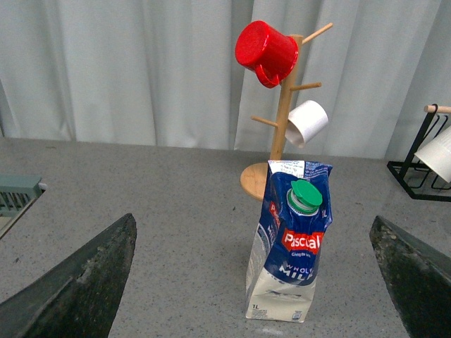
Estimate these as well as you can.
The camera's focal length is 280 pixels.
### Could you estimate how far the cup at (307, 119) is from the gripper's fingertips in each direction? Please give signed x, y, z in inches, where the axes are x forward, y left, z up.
(16.1, -5.5, 4.6)

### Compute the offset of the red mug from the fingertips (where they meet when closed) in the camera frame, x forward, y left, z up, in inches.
(11.3, -1.9, 7.4)

